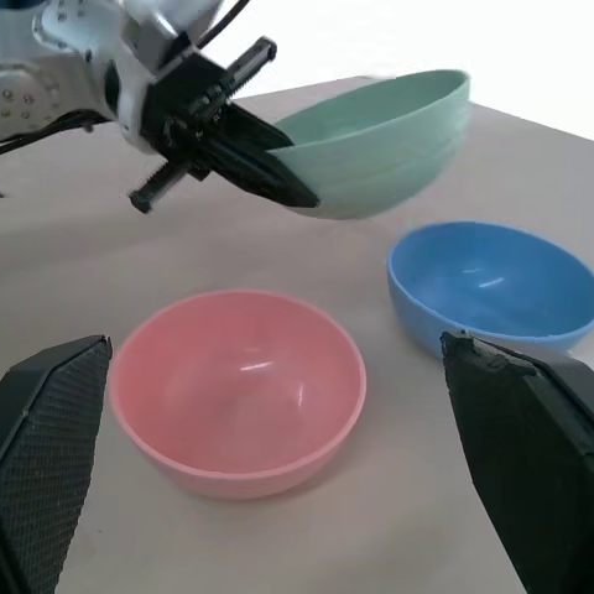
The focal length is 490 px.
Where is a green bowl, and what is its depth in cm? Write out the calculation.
Location: (370, 145)
Edge pixels: (299, 176), (469, 112)
Apparent size = sqrt((469 - 299)^2 + (176 - 112)^2) = 182 px
True size ≈ 9.2 cm
Depth = focal length * true size / apparent size = 490 * 9.2 / 182 = 24.8 cm
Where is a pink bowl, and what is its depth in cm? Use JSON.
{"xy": [239, 386], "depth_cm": 30.6}
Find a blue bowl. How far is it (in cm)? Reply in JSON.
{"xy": [494, 281], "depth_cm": 36.2}
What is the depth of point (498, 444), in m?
0.08
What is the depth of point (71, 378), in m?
0.08
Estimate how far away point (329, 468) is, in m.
0.27
